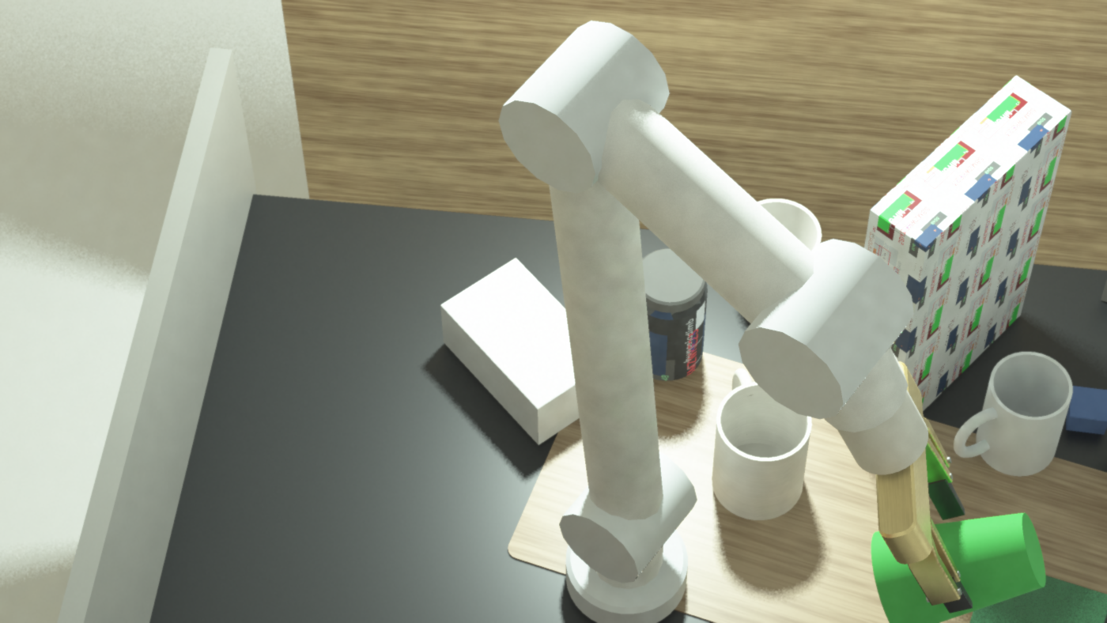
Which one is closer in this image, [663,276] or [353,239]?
[663,276]

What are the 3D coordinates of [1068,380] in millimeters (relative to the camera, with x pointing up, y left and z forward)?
(-59, -443, 2114)

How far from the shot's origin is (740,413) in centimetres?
213.7

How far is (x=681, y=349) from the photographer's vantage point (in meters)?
2.182

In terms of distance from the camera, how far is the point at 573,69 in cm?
161.2

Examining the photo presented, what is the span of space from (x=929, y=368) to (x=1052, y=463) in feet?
0.474

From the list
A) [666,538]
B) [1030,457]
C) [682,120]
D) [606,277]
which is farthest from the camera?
[682,120]

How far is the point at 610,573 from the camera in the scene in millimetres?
2017

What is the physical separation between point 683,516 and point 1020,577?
37.0cm

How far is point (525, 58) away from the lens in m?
2.536

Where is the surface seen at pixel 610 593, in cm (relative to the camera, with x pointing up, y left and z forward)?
(-23.6, -4.7, 206.0)

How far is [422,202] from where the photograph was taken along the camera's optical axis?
275.4cm

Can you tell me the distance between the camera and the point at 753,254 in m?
1.570

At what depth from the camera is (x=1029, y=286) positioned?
2286 millimetres

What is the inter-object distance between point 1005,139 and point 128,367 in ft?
2.428

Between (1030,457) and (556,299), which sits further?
(556,299)

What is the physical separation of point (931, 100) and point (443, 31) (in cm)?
50.3
